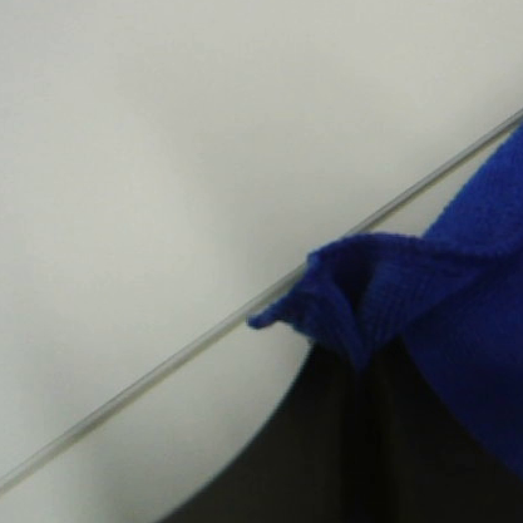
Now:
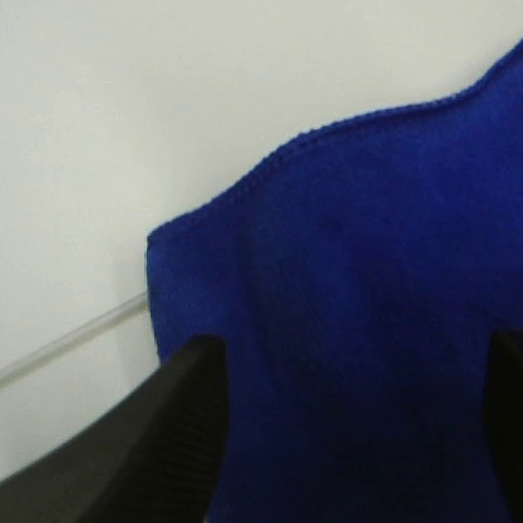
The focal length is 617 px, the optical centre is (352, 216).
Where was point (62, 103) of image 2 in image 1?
[72, 186]
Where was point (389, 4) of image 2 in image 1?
[358, 65]
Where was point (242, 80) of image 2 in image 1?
[232, 149]
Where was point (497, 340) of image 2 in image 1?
on the gripper
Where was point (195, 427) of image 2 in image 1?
on the gripper
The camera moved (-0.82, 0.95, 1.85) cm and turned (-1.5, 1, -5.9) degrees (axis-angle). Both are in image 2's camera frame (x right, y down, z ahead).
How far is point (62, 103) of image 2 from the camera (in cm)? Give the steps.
Same point in image 1: (72, 186)
Lens distortion: small
Without the rotation = (72, 186) rotated by (1.5, -1, 5.9) degrees = (64, 140)
Shift in y = 140 − 103 = 37 px
Pixels from centre = 140 − 216 = -76 px
Depth = (focal length × move down − pixels from centre × move ahead) ÷ shift = (617 × 0.95 − (-76) × 1.85) ÷ 37 = (586.15 − (-140.6)) ÷ 37 = 726.75 ÷ 37 = 19.6 cm
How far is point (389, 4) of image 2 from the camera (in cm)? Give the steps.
Same point in image 1: (358, 65)
Lens distortion: small
Without the rotation = (358, 65) rotated by (1.5, -1, 5.9) degrees = (364, 49)
Shift in y = 49 − 4 = 45 px
Pixels from centre = 49 − 216 = -167 px
Depth = (focal length × move down − pixels from centre × move ahead) ÷ shift = (617 × 0.95 − (-167) × 1.85) ÷ 45 = (586.15 − (-308.95)) ÷ 45 = 895.1 ÷ 45 = 19.9 cm
